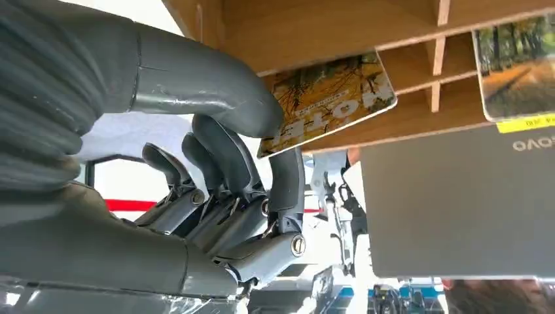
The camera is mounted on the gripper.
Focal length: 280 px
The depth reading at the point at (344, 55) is twelve centimetres.
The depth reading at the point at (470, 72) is twelve centimetres.
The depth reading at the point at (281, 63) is twelve centimetres.
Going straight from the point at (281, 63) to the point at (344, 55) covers three centimetres.
